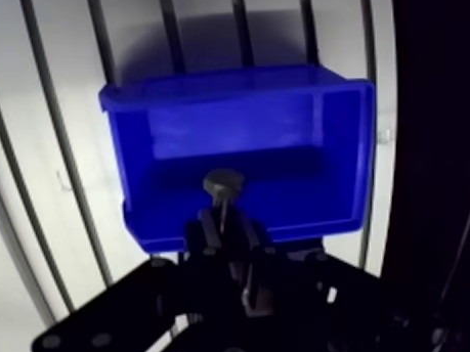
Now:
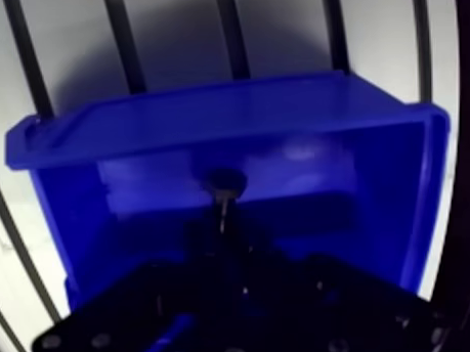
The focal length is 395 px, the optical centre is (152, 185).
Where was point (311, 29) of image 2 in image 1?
[294, 36]
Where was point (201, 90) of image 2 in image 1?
[224, 72]
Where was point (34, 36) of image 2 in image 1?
[110, 30]
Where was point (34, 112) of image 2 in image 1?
[105, 83]
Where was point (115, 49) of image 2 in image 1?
[166, 43]
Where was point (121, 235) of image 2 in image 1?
[161, 174]
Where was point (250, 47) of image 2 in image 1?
[254, 46]
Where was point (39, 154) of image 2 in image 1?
[135, 100]
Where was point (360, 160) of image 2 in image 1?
[326, 122]
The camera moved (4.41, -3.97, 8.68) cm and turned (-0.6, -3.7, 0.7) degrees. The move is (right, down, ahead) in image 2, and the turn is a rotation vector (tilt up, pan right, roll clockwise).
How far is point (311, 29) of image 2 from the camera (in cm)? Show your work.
In image 1: (294, 36)
Lens distortion: too large to triangulate
Depth ≈ 16.4 cm
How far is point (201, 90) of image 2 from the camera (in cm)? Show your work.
In image 1: (224, 72)
Lens distortion: too large to triangulate
Depth ≈ 17.1 cm
